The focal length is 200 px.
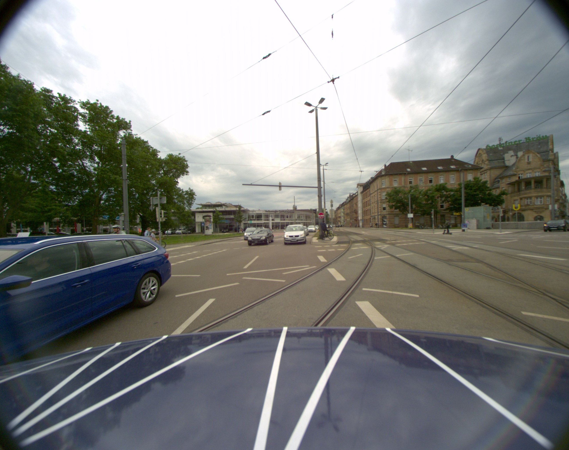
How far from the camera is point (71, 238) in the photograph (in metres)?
26.2

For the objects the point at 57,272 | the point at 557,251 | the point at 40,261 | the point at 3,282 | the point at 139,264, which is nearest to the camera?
the point at 3,282

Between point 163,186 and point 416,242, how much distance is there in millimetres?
37496

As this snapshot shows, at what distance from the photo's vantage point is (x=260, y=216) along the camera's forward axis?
259 feet

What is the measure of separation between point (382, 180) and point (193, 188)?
50723mm

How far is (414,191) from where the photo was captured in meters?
49.1

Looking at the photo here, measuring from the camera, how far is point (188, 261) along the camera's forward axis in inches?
400

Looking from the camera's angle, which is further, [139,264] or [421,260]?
[421,260]

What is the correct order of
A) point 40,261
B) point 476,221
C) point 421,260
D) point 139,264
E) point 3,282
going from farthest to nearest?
point 476,221 > point 421,260 > point 139,264 > point 40,261 > point 3,282

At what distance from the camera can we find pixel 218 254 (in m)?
12.8

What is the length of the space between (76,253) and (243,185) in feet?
62.8

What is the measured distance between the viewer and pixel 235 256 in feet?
37.2

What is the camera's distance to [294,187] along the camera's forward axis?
20658 mm

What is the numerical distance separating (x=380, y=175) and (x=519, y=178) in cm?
3777

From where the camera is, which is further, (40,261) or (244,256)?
(244,256)

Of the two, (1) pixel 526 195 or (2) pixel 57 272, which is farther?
(1) pixel 526 195

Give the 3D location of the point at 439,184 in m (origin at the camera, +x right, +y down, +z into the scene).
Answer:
(42.15, -11.73, 54.76)

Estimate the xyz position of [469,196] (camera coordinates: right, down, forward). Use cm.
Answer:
(4135, -683, 4503)

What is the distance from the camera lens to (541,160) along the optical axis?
58903 mm

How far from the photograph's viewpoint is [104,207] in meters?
30.7

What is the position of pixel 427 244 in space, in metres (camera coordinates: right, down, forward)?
(10.90, 1.33, 15.35)

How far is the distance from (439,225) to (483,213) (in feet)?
67.1

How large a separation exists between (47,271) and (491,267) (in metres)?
11.7
